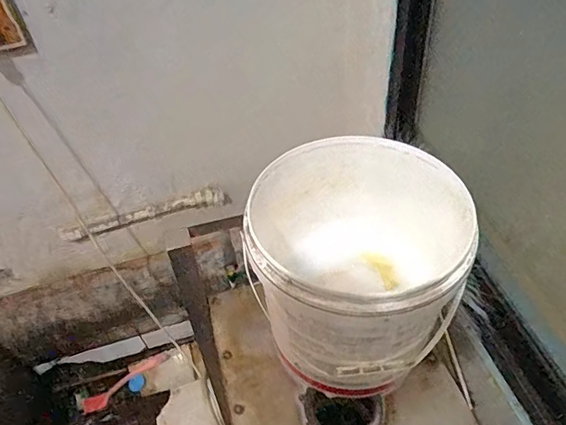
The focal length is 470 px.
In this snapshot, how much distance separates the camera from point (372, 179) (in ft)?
2.49

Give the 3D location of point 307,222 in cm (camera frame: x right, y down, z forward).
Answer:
(4.3, 1.7, 81.1)

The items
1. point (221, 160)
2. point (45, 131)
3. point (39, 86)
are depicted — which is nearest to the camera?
point (39, 86)

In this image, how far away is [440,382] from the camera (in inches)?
30.55

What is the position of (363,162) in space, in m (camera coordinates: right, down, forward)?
(0.128, -0.080, 0.748)

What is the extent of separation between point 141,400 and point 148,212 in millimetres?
745

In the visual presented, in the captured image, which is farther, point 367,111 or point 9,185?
point 367,111

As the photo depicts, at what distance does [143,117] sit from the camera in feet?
3.77

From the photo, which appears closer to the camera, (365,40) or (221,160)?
(365,40)

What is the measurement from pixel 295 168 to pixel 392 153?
0.493ft

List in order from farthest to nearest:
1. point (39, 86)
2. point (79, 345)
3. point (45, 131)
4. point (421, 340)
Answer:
point (79, 345), point (45, 131), point (39, 86), point (421, 340)

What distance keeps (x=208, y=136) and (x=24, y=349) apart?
2.729ft

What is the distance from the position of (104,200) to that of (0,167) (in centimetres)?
23.2

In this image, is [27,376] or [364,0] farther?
[27,376]

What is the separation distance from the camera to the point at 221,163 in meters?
1.31

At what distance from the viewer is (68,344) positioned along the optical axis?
1.43 metres

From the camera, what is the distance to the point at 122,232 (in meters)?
1.24

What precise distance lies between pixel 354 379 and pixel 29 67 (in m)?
0.80

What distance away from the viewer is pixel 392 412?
2.424ft

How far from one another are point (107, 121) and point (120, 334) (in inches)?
28.38

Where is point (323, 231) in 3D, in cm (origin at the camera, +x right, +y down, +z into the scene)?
(7.0, 3.3, 81.8)

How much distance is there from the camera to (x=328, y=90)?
48.99 inches

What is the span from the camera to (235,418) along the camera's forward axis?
29.54 inches
